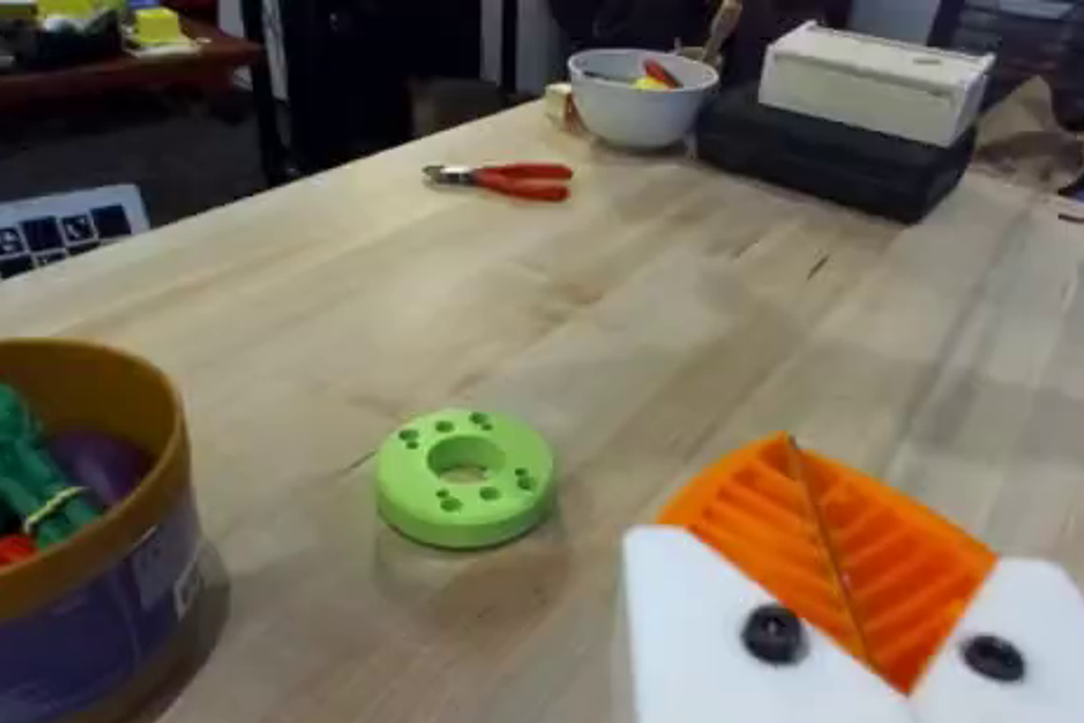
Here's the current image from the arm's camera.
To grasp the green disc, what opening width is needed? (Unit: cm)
I'd estimate 8.2 cm.

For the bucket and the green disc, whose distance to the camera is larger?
Looks like the green disc.

